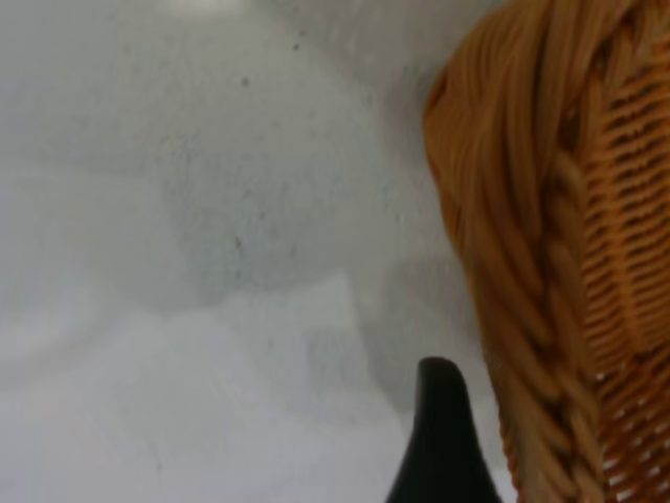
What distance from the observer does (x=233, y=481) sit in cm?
21.9

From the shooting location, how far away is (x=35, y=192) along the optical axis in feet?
0.529

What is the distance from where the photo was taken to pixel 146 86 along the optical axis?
0.159 meters

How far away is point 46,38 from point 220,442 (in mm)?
130

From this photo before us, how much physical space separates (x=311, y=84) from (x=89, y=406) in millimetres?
113

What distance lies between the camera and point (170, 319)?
18.7cm

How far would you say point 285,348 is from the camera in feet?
0.668

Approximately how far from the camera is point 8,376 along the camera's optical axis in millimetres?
179

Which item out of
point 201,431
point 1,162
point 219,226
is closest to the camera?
point 1,162

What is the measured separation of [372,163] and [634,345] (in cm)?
10.8

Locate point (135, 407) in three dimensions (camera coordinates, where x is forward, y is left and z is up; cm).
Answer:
(19.5, 6.2, -4.5)

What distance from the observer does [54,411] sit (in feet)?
0.615

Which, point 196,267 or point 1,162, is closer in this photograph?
point 1,162

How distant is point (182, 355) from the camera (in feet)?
0.633

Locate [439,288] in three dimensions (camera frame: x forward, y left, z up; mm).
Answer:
(213, -32, -10)

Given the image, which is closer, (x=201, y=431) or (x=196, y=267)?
(x=196, y=267)

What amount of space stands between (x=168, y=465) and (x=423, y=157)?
0.416 feet

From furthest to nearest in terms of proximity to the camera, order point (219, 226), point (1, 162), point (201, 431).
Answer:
point (201, 431)
point (219, 226)
point (1, 162)

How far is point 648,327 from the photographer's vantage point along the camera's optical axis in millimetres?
212

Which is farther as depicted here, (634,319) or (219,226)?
(634,319)

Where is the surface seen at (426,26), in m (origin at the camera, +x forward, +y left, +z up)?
(0.176, -0.023, 0.063)

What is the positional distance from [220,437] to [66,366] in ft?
0.179
